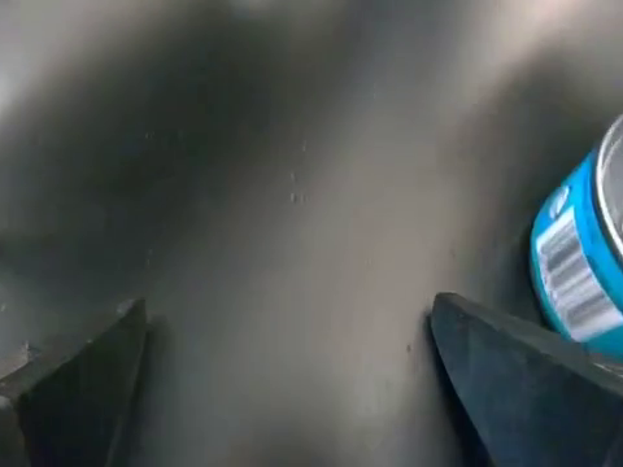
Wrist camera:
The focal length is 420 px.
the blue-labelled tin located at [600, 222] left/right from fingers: Right: 6.6 cm.
